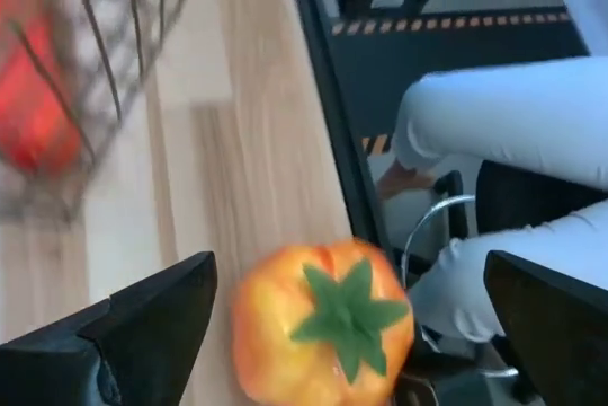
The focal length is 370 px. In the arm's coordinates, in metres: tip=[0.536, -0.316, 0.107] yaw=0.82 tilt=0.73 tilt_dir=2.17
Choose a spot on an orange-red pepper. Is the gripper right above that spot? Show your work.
Orange-red pepper: pixel (320, 321)
Where the gripper would land: (327, 286)
Offset right in the image ≈ -0.003 m
Offset up in the image ≈ -0.013 m
Image right, in the arm's axes = (cos(yaw), sin(yaw)) = (cos(0.82), sin(0.82)) = (0.682, 0.731)
Image up, in the arm's axes = (-sin(yaw), cos(yaw)) = (-0.731, 0.682)
Move = offset right × image right + offset up × image up = -0.003 × (0.682, 0.731) + (-0.013) × (-0.731, 0.682) = (0.007, -0.011) m
Goal = tip + move = (0.536, -0.316) + (0.007, -0.011) = (0.543, -0.327) m
Length of the move = √(0.007² + (-0.011)²) = 0.013 m
Lined up (within 0.02 m)? 0.013 < 0.02, so yes
